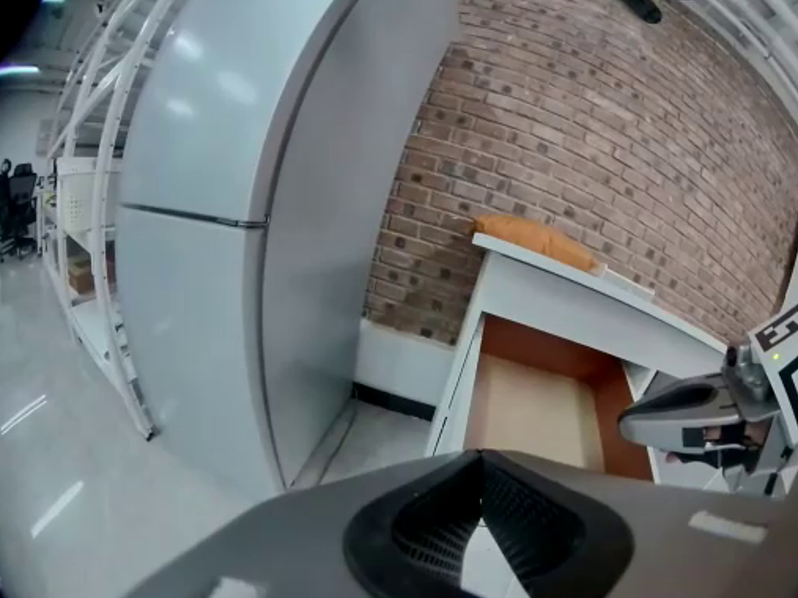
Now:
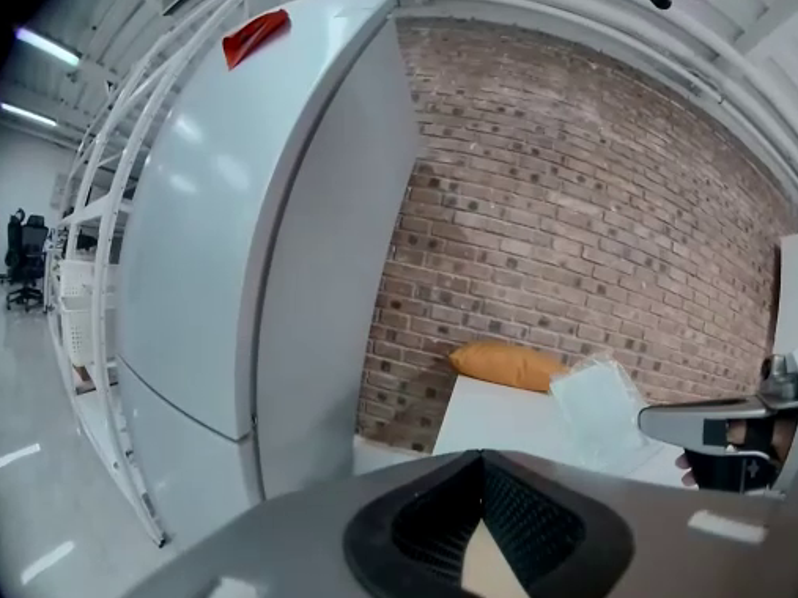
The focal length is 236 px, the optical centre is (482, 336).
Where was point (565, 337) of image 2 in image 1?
[589, 232]
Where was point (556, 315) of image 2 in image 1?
[582, 208]
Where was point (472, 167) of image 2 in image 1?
[509, 55]
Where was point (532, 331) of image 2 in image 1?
[557, 219]
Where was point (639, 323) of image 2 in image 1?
[662, 235]
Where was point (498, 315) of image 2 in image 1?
[523, 198]
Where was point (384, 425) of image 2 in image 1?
[394, 307]
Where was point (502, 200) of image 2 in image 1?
[538, 89]
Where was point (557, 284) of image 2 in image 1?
[587, 177]
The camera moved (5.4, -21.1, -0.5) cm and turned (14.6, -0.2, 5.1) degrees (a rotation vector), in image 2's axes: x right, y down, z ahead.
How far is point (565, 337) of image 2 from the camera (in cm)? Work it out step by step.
In image 1: (589, 232)
Lens distortion: too large to triangulate
Depth ≈ 87.5 cm
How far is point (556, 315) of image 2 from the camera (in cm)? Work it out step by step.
In image 1: (582, 208)
Lens distortion: too large to triangulate
Depth ≈ 86.5 cm
